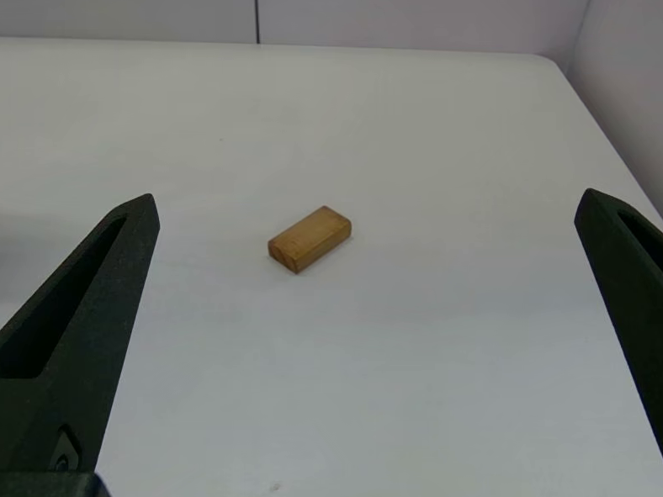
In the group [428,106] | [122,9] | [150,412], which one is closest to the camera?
[150,412]

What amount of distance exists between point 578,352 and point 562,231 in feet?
0.39

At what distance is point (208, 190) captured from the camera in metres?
0.45

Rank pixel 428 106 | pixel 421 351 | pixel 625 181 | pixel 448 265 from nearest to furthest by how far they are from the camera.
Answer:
pixel 421 351, pixel 448 265, pixel 625 181, pixel 428 106

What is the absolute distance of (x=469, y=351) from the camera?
0.34 m

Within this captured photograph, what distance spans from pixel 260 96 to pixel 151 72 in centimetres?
14.1

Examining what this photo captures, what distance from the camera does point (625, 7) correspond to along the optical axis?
56.1 cm

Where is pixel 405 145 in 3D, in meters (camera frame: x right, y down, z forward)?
(0.070, -0.097, 0.510)

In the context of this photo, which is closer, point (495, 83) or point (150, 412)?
point (150, 412)

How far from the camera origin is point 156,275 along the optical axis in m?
0.37

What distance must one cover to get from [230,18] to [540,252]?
469 millimetres

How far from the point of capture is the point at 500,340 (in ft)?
1.12

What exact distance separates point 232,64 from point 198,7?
0.09m

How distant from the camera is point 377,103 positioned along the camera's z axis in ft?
1.88

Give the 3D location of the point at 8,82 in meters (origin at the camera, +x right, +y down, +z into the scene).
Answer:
(-0.358, -0.184, 0.582)

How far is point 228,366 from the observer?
1.052ft

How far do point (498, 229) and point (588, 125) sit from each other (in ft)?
0.70

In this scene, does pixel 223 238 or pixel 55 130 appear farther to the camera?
pixel 55 130

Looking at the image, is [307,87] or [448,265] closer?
[448,265]

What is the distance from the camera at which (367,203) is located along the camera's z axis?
1.449 ft

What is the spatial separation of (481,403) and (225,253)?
0.20 meters

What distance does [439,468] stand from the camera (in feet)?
0.92

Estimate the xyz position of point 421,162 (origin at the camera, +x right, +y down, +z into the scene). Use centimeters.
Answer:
(8.1, -7.7, 48.9)
